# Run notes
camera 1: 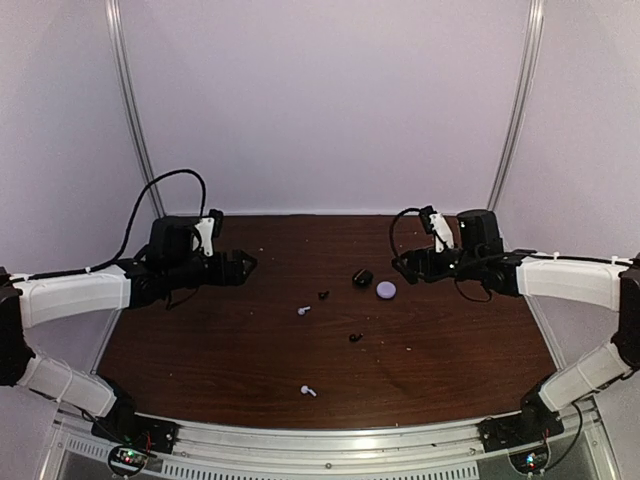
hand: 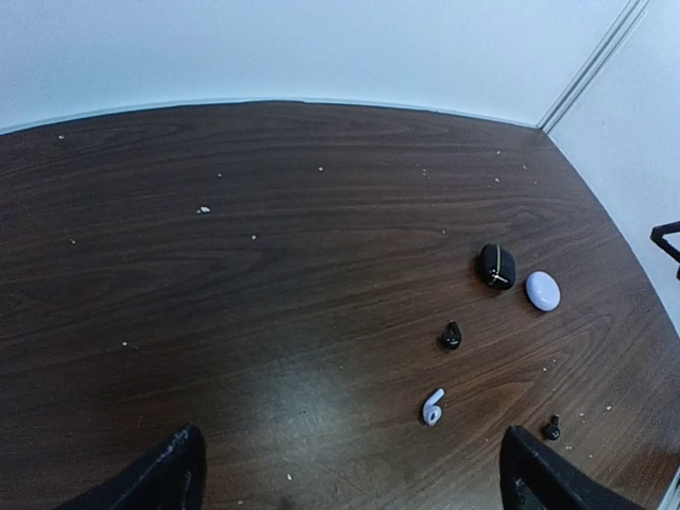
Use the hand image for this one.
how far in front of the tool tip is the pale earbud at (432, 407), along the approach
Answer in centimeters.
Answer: 13.6
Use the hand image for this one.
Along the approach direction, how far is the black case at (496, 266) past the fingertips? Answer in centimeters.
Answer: 26.7
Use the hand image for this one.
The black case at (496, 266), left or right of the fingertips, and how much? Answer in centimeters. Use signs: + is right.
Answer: 15.3
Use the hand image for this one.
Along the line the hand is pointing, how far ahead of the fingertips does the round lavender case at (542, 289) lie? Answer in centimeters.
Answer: 26.9
